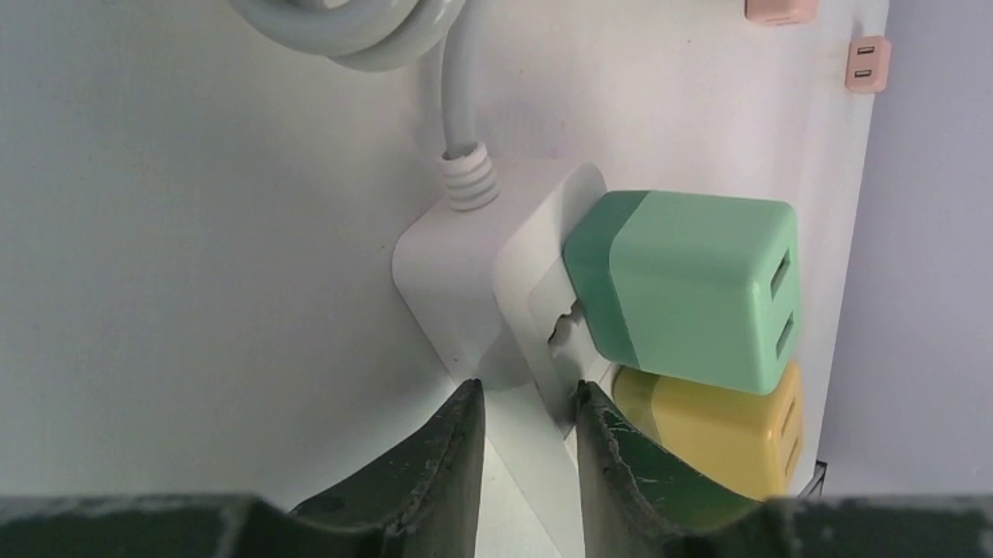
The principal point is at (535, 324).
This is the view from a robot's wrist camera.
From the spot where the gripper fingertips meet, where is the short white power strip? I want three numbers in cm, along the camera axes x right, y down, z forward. (-0.9, -2.6, -3.3)
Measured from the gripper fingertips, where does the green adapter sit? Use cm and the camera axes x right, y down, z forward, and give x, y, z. (3.0, -3.0, -3.7)
